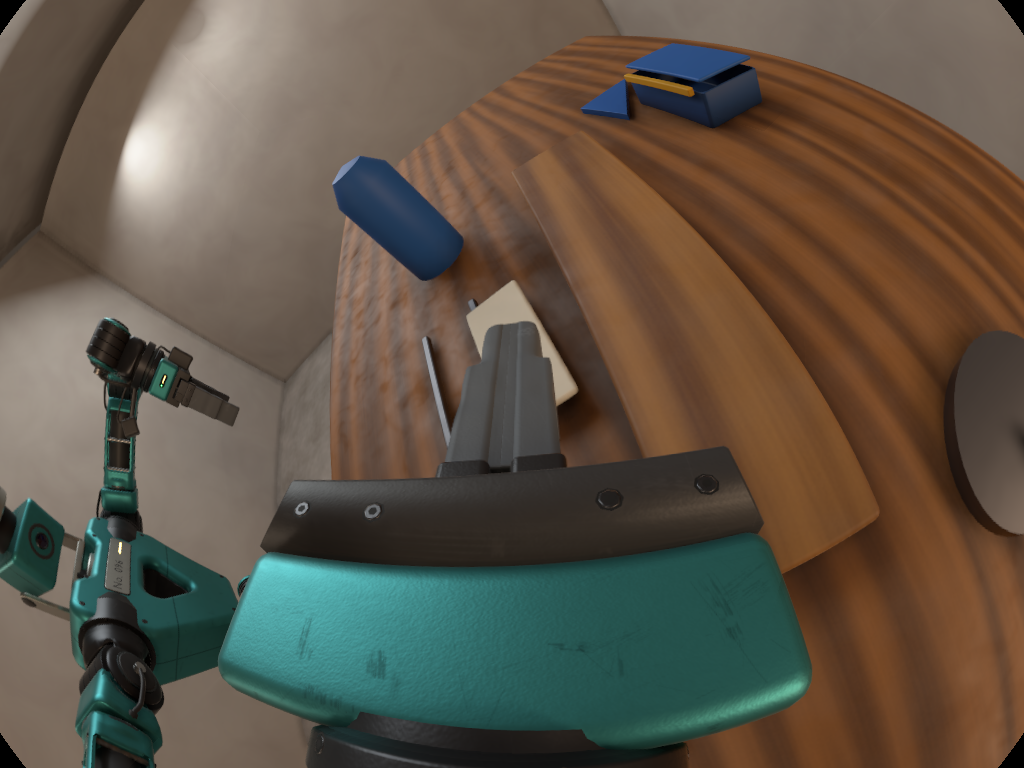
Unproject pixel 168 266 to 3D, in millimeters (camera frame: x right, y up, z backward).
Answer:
(-2192, 750, -1582)

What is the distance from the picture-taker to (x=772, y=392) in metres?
0.154

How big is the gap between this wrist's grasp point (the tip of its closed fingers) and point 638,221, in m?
0.170

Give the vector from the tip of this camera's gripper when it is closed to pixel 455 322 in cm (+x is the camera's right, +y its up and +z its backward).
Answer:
(-5.7, 4.8, -20.7)

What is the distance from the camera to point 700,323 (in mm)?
191

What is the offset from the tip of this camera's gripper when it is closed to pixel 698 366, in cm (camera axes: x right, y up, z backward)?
(9.8, -0.3, -2.9)

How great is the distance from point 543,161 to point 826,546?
1.353 ft

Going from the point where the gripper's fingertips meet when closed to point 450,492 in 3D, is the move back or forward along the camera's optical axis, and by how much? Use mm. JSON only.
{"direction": "back", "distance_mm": 87}

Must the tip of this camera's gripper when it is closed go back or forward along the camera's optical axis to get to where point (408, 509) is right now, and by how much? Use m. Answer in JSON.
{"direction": "back", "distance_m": 0.089}

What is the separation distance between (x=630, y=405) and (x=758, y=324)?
0.086 meters

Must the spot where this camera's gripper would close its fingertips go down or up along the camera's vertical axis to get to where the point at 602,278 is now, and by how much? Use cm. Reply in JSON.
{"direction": "up", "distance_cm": 5.9}

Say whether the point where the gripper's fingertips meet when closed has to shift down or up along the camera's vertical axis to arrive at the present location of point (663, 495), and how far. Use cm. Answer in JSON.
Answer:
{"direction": "down", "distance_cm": 3.2}

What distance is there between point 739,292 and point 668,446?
10.0 centimetres

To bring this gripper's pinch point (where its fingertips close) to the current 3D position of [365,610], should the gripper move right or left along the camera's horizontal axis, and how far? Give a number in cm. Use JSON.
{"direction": "left", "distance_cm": 2.4}

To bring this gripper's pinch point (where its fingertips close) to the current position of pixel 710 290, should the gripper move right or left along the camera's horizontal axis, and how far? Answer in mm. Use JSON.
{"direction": "right", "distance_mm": 116}

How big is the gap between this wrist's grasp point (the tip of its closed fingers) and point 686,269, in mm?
135

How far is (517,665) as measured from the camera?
39mm

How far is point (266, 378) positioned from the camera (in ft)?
8.104

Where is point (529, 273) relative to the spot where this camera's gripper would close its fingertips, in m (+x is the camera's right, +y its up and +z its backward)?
(0.014, 0.089, -0.180)

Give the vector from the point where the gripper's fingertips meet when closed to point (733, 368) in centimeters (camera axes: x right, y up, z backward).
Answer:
(11.3, -0.5, -1.8)
